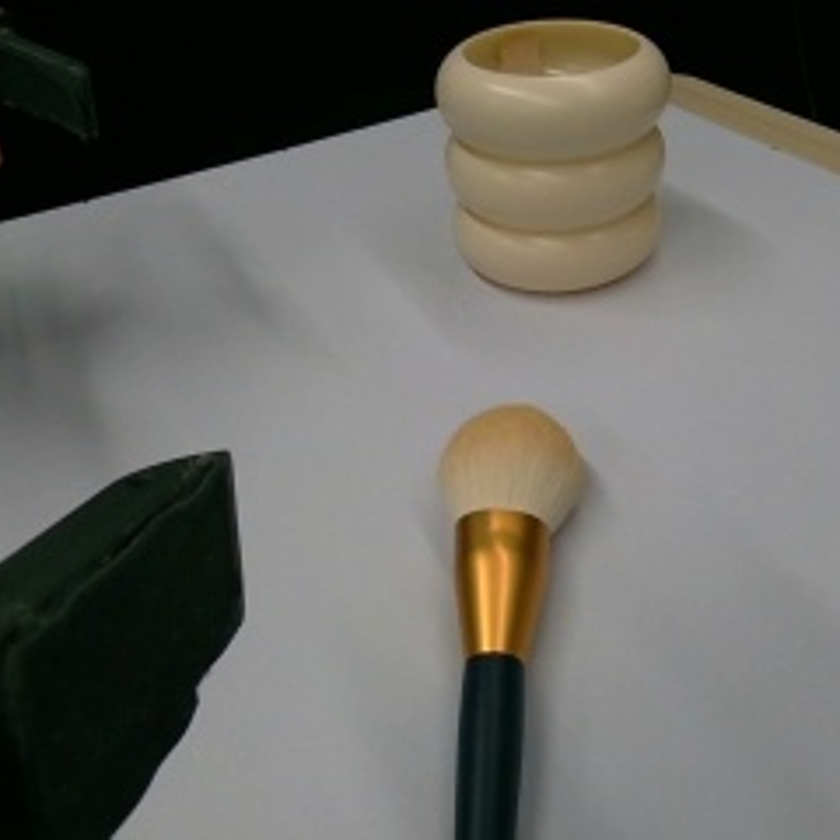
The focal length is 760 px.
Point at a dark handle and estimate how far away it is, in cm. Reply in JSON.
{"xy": [488, 726], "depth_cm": 19.0}
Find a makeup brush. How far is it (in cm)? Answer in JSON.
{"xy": [509, 460], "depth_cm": 24.0}
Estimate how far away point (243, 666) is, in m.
0.223
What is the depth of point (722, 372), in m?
0.314
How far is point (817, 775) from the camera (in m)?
0.193
